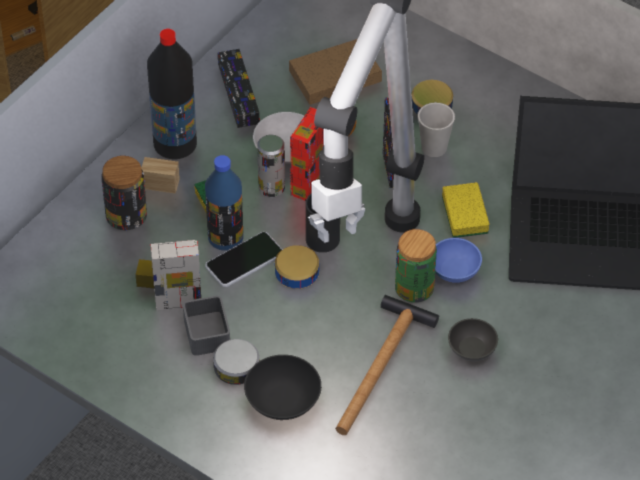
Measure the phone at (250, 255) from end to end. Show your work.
True size ~ 14.3 cm
Opposite edges: (213, 276), (275, 242)
Apparent size = sqrt((275 - 213)**2 + (276 - 242)**2) = 71 px
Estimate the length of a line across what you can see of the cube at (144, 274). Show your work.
True size ~ 5.1 cm
Opposite edges: (144, 260), (144, 287)
Apparent size = 287 - 260 = 27 px
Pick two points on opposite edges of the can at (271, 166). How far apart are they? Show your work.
True size ~ 5.0 cm
Opposite edges: (258, 166), (284, 166)
Apparent size = 284 - 258 = 26 px
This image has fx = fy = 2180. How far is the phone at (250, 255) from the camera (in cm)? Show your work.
Distance = focal length * true size / apparent size = 2180 * 14.3 / 71 = 439.1 cm
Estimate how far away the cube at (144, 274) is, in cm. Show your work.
Distance = focal length * true size / apparent size = 2180 * 5.1 / 27 = 411.8 cm
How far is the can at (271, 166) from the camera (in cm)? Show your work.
Distance = focal length * true size / apparent size = 2180 * 5.0 / 26 = 419.2 cm
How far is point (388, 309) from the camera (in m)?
4.11
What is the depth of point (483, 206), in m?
4.25
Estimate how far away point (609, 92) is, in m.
4.41
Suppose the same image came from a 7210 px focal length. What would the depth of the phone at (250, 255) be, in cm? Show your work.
Distance = focal length * true size / apparent size = 7210 * 14.3 / 71 = 1452.2 cm
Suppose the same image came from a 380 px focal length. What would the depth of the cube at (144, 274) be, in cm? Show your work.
Distance = focal length * true size / apparent size = 380 * 5.1 / 27 = 71.8 cm
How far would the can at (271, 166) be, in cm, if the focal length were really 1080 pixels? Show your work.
Distance = focal length * true size / apparent size = 1080 * 5.0 / 26 = 207.7 cm
